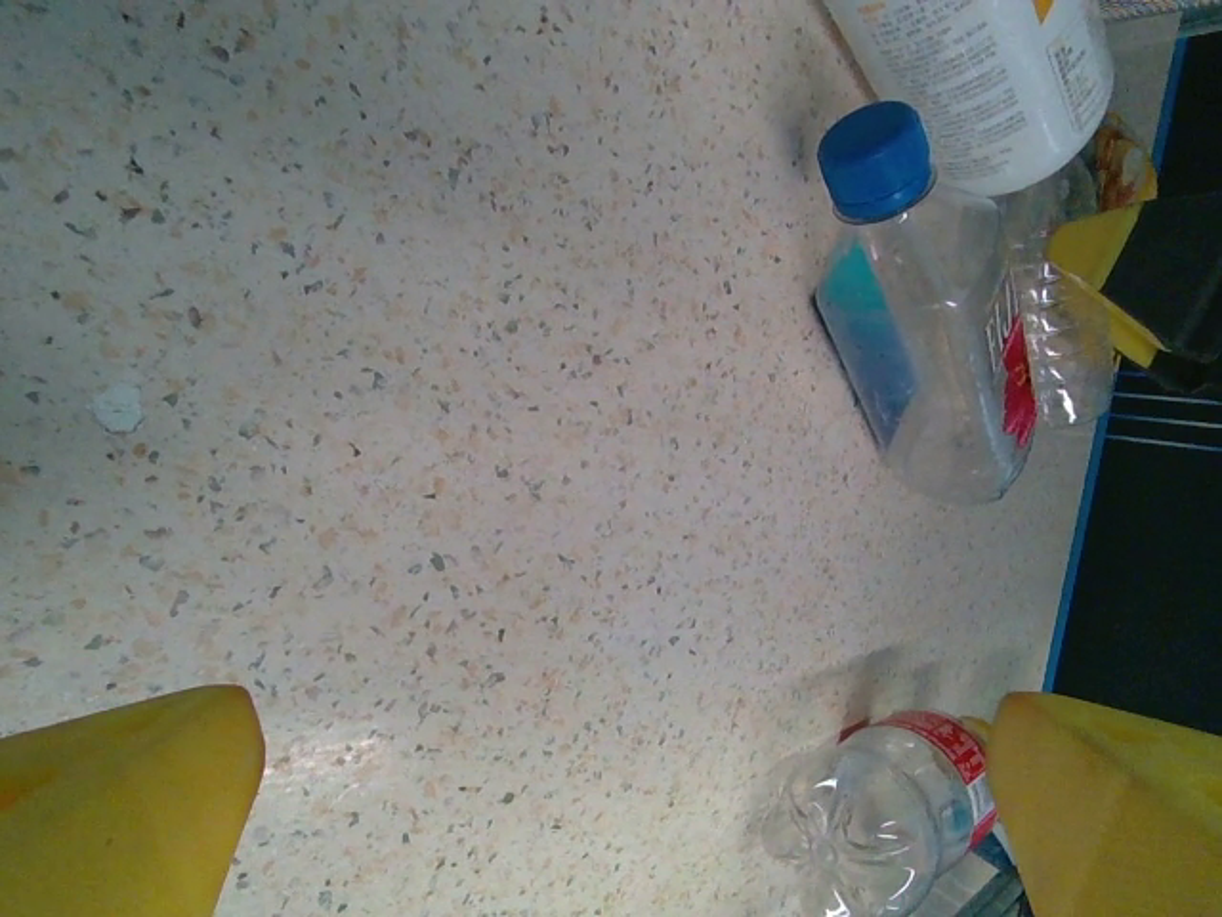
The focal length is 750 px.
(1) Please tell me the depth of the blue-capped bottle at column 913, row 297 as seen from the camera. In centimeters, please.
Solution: Looks like 23.5 cm.
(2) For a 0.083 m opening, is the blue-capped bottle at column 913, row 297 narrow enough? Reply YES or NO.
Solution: YES
